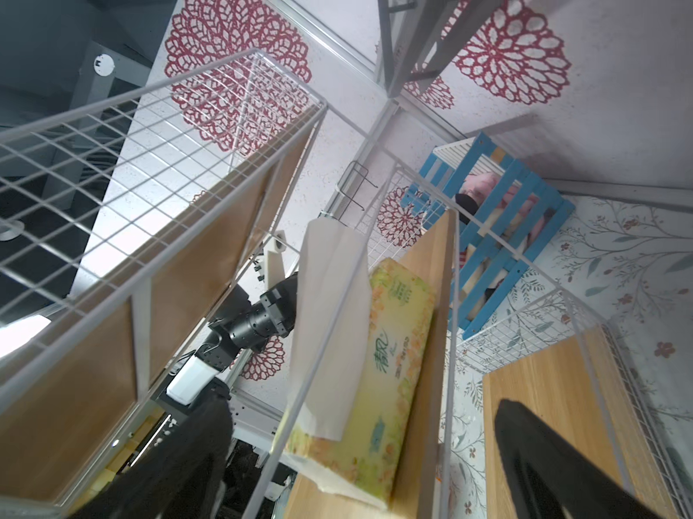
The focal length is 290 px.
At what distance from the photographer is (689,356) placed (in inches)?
10.18

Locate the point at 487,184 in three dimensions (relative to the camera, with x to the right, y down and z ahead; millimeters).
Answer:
(274, -137, 546)

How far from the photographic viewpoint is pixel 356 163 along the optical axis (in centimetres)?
79.0

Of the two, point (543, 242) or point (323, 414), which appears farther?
point (543, 242)

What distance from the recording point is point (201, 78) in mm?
780

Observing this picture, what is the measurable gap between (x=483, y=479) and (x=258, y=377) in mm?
763

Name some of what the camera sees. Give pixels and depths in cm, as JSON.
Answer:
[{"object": "light yellow-green tissue box", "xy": [381, 359], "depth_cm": 17.4}]

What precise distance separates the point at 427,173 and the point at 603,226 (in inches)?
16.25

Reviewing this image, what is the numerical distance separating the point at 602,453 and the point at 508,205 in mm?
347

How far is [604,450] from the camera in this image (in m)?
0.273

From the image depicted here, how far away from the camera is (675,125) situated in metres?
0.292

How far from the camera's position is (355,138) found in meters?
0.802

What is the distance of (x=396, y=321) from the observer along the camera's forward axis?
7.47 inches

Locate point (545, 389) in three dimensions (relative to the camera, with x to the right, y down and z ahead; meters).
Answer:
(0.258, 0.157, 0.364)

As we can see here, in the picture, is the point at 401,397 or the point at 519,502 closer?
the point at 519,502

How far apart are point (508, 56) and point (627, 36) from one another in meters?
0.148

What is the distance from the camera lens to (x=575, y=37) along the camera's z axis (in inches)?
11.23

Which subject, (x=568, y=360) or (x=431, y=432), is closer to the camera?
(x=431, y=432)
